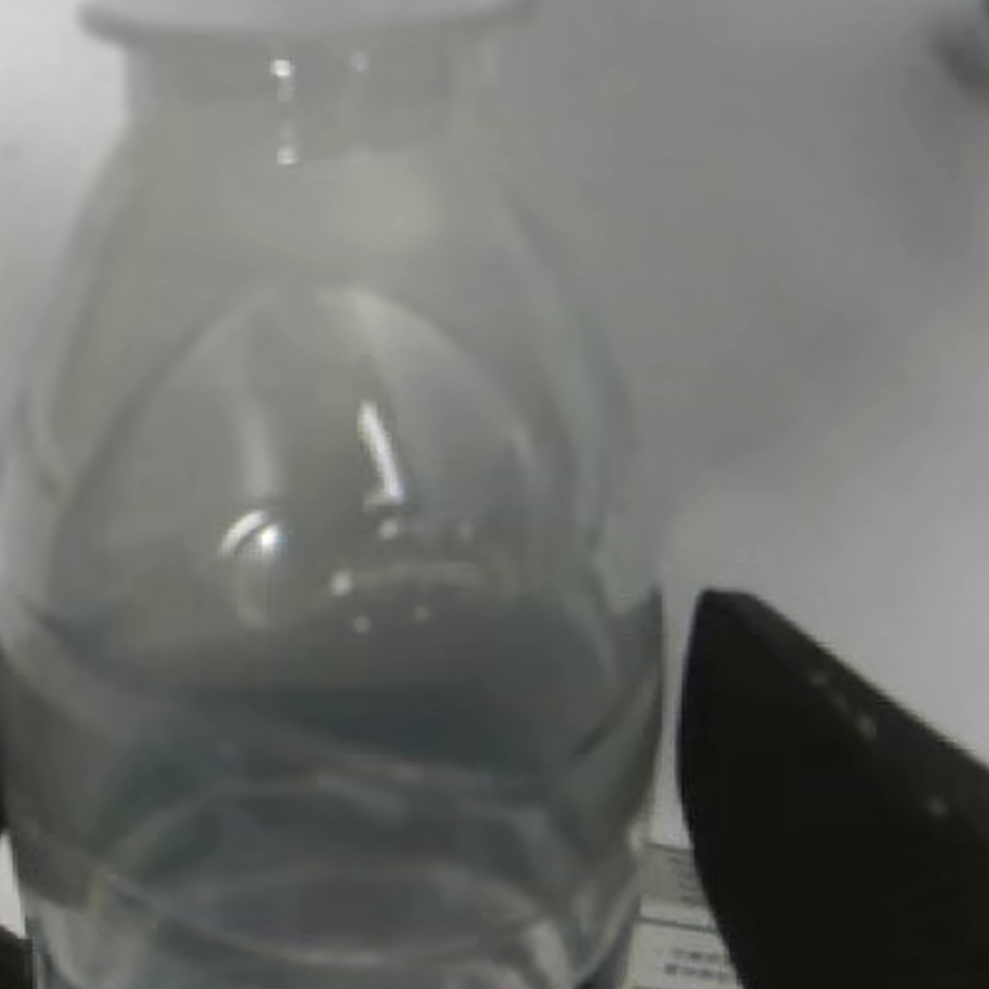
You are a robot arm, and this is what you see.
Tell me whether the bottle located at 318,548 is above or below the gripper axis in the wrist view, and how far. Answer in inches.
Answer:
up 0.2 inches
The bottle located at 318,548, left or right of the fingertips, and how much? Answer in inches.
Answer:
left 0.1 inches
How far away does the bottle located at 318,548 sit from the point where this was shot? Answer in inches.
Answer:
5.2 inches
